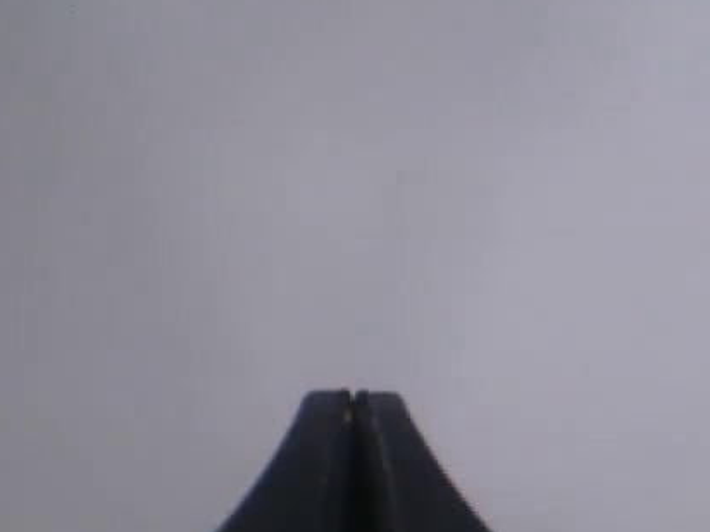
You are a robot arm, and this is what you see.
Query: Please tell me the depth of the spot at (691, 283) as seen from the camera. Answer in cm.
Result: I'd estimate 66.1 cm.
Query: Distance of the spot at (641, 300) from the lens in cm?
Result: Roughly 66.3 cm.
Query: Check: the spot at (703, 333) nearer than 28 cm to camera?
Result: No
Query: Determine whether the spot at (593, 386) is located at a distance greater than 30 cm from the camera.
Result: Yes
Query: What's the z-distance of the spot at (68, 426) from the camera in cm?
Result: Around 68.5 cm.
